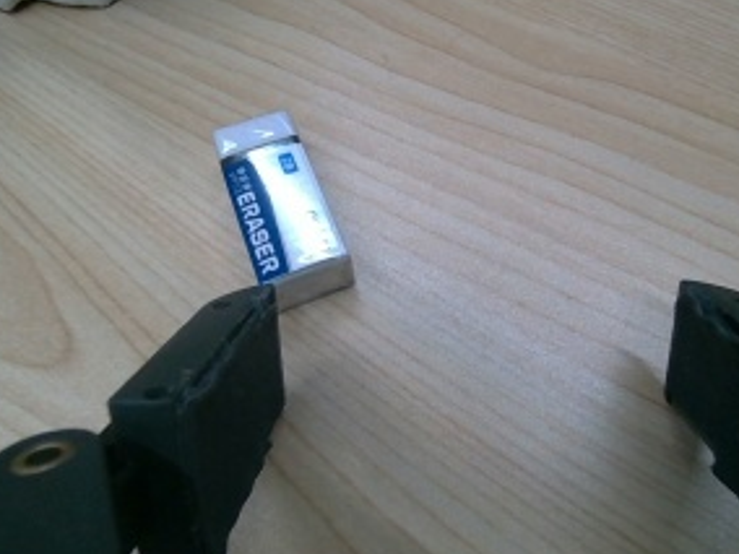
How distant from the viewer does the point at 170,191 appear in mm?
132

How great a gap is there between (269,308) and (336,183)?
0.053 m

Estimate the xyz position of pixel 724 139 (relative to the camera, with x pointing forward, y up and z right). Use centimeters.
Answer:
(12.8, 3.3, 8.6)

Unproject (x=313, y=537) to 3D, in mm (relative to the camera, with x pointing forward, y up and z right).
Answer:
(93, -42, -9)

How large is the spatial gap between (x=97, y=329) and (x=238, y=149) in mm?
45

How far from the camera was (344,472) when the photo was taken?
98 mm

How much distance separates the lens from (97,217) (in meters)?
0.130

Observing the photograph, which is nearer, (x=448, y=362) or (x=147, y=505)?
(x=147, y=505)

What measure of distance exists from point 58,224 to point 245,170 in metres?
0.045

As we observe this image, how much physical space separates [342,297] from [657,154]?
8.1cm

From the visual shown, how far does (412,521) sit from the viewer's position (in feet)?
0.305

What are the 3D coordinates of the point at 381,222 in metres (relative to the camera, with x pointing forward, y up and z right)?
(0.123, 0.012, 0.003)

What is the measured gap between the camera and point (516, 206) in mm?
123

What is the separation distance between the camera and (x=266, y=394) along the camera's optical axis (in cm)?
8.3

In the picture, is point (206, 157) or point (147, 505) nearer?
point (147, 505)

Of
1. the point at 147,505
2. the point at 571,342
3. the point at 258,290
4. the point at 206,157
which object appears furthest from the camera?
the point at 206,157

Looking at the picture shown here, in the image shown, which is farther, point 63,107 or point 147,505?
point 63,107

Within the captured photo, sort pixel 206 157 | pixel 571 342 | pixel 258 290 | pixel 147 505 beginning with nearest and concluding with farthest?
pixel 147 505, pixel 258 290, pixel 571 342, pixel 206 157

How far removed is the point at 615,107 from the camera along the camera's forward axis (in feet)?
0.445

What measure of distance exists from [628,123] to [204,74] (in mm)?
108

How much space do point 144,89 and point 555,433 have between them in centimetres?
12.8

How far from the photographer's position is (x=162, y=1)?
0.168 m

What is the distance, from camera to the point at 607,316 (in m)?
0.108
